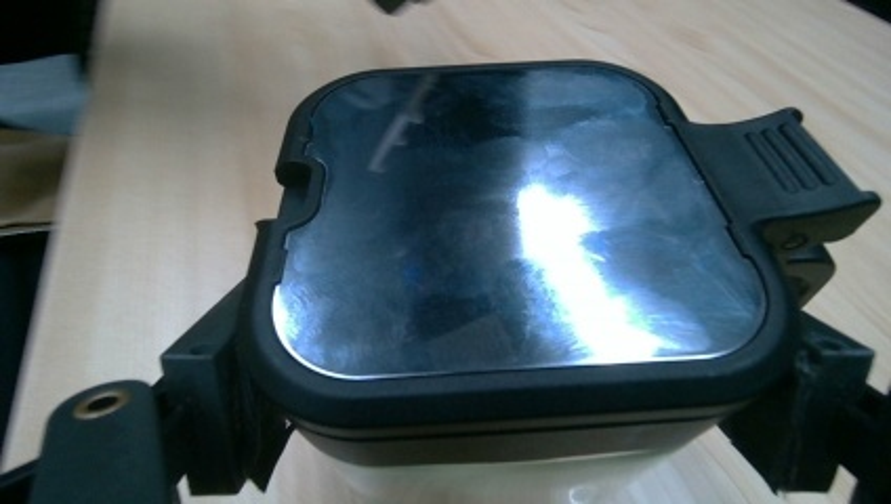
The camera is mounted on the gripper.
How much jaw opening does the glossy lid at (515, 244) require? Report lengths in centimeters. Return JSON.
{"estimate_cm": 6.5}
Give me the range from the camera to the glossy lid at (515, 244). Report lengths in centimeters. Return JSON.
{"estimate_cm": 6.6}
